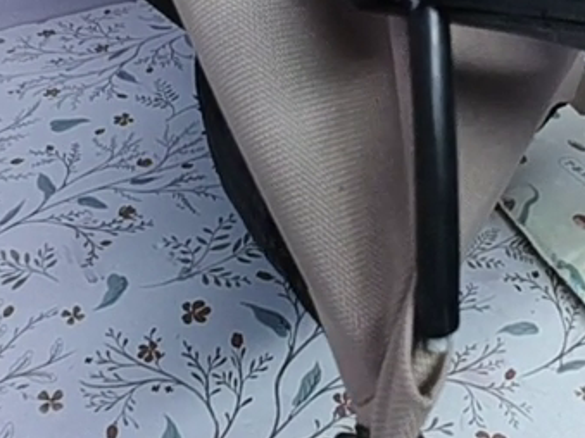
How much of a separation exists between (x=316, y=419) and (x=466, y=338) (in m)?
0.101

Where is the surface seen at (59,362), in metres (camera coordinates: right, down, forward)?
(-0.121, 0.075, 0.285)

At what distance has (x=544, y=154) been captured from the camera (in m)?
0.442

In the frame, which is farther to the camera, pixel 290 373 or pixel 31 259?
pixel 31 259

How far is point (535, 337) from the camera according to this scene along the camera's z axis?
12.58 inches

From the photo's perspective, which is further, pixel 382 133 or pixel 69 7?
pixel 69 7

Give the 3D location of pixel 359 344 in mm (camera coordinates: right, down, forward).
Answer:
(10, 20, 91)

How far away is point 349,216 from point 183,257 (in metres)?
0.268

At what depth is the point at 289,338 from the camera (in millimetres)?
311

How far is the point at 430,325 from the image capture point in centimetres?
7.6

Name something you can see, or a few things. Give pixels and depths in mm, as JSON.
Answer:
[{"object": "black tent pole", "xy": [432, 166], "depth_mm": 74}]

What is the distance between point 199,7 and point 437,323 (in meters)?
0.063

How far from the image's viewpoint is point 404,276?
0.090m

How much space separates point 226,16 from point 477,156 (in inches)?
2.04

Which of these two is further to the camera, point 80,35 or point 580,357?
point 80,35

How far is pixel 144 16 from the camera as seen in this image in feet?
1.971

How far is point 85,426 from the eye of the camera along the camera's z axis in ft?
0.853

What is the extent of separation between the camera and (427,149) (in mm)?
74
